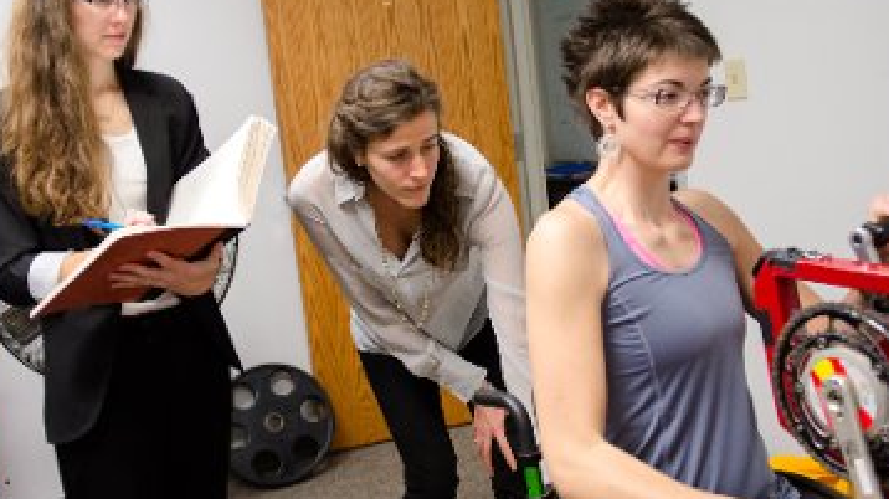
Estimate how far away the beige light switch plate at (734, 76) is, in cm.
224.6
